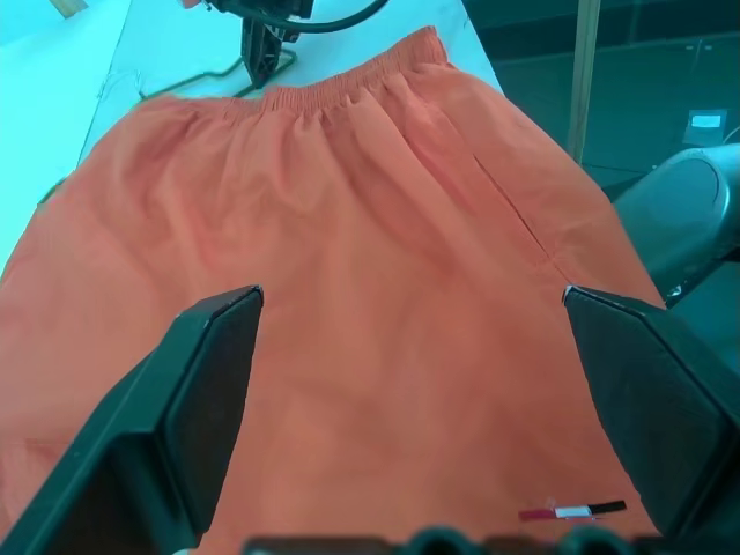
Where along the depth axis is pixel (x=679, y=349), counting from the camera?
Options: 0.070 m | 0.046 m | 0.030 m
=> 0.070 m
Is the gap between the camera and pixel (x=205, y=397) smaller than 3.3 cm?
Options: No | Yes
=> No
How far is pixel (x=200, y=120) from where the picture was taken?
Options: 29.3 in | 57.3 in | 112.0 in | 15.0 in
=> 15.0 in
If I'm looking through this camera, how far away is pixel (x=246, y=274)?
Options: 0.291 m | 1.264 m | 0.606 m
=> 0.291 m
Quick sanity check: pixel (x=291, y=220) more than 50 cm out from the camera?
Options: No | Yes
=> No
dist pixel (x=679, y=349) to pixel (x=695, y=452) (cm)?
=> 1.5 cm
